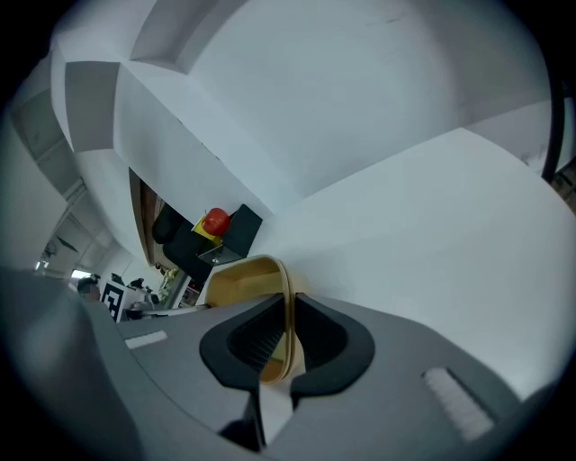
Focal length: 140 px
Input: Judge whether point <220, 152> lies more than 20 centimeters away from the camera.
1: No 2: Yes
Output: 2
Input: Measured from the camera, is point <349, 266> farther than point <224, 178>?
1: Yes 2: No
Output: 2
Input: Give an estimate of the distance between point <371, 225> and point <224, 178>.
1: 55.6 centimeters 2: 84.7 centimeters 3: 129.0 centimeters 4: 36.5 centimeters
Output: 4
